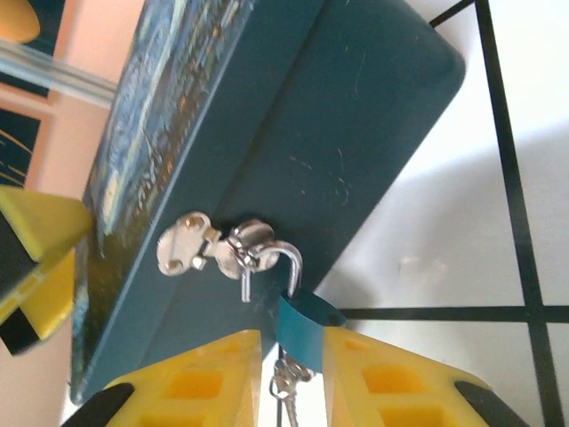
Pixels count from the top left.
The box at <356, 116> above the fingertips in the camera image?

Yes.

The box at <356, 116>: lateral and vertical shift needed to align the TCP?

1.9 centimetres right, 5.3 centimetres up.

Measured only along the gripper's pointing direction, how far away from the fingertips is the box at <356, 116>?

3.7 centimetres.

